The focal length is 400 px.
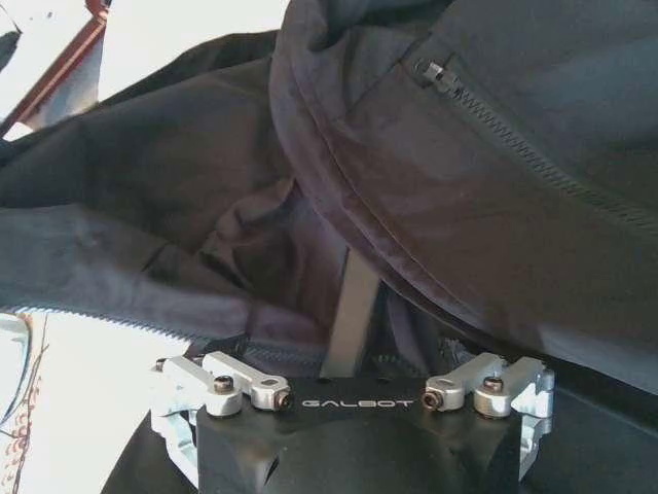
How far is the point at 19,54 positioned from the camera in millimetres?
2732

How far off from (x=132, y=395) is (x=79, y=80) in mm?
3583

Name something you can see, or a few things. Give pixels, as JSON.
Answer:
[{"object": "zipper", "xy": [514, 139]}]

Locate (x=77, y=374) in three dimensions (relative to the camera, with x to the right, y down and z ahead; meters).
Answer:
(-0.233, 0.117, 0.376)

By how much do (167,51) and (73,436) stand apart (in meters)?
0.444

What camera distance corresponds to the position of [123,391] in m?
0.329

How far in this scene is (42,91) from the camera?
279.1cm

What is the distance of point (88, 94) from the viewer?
2841mm

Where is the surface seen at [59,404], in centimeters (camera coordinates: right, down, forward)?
(-25.2, 14.7, 37.7)

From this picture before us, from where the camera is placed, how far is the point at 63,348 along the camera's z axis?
407mm

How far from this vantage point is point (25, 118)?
3.051 m

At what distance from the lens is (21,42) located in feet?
9.223

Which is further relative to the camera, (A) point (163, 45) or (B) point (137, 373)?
(A) point (163, 45)

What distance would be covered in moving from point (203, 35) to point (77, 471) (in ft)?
1.502

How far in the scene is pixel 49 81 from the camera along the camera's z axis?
273.7 cm

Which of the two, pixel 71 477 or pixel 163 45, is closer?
pixel 71 477

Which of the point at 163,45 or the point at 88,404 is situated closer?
the point at 88,404

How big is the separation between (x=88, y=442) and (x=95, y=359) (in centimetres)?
7.0
